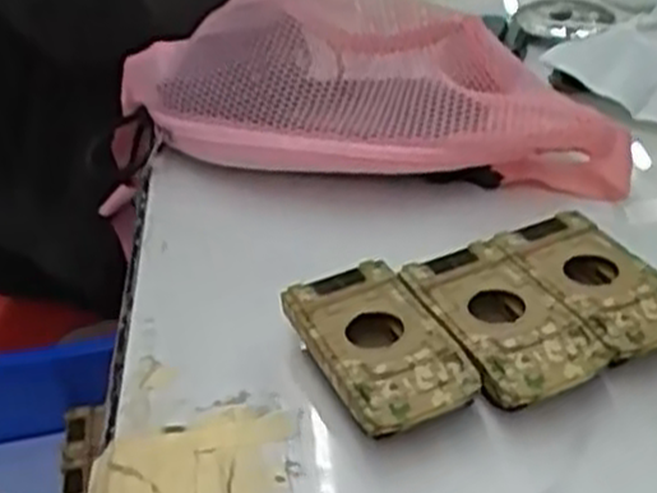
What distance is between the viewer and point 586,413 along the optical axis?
0.367 meters

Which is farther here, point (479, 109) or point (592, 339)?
point (479, 109)

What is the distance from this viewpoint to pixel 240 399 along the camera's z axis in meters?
0.401

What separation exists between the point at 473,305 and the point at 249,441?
110mm

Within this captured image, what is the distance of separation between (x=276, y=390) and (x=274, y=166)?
16.7 centimetres

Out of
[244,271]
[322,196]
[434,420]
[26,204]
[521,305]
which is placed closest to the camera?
[434,420]

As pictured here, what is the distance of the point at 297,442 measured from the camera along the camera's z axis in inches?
14.74

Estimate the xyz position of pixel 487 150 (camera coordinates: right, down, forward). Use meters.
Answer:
(0.086, -0.052, 0.508)

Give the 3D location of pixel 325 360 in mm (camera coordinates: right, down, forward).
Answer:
(-1, 46, 384)

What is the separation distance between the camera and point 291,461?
14.40 inches

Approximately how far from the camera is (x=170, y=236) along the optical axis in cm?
50.6

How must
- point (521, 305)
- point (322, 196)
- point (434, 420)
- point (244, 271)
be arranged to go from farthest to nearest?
point (322, 196), point (244, 271), point (521, 305), point (434, 420)

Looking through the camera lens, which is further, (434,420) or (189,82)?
(189,82)

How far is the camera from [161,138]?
1.849ft

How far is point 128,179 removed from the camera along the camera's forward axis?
2.288 feet

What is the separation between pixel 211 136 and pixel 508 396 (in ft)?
0.829

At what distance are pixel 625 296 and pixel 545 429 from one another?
0.236ft

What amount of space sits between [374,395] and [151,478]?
90mm

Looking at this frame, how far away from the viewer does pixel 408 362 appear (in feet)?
1.222

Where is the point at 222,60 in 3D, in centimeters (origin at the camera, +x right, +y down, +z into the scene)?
(-6.2, -10.9, 56.2)

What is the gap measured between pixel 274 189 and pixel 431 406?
7.90 inches

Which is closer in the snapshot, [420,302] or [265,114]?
[420,302]

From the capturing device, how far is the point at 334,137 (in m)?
0.508
